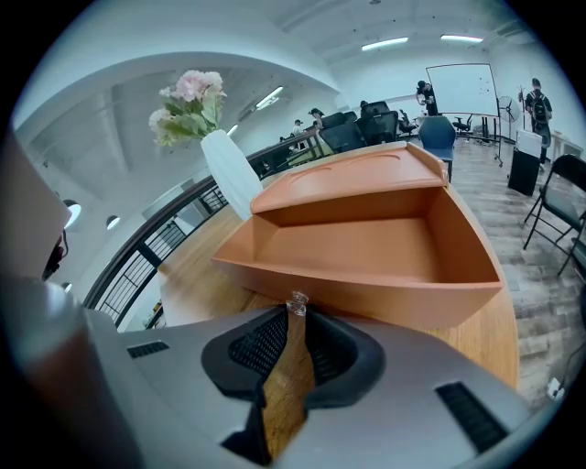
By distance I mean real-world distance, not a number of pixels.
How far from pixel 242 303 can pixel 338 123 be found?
219.0 centimetres

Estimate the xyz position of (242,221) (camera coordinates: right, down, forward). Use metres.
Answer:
(-0.182, -0.051, 0.450)

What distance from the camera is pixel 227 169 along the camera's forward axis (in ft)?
0.70

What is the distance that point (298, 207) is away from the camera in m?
0.19

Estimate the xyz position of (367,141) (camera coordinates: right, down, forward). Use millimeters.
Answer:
(1029, -1357, 1626)

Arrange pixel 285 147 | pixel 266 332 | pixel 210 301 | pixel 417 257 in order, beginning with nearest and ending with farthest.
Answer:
pixel 266 332 < pixel 417 257 < pixel 210 301 < pixel 285 147

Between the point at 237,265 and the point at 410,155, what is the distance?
0.27 metres

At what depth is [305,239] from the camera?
7.92 inches

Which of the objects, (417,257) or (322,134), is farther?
(322,134)

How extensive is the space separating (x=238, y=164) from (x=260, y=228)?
123 millimetres

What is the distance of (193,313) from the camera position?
7.62 inches

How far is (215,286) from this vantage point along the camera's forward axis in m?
0.23

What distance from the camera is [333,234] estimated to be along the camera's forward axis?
0.18m

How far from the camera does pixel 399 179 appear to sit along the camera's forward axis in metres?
0.12

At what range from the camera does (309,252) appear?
0.18m

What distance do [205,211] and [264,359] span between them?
223.56 inches

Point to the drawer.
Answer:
[375, 291]
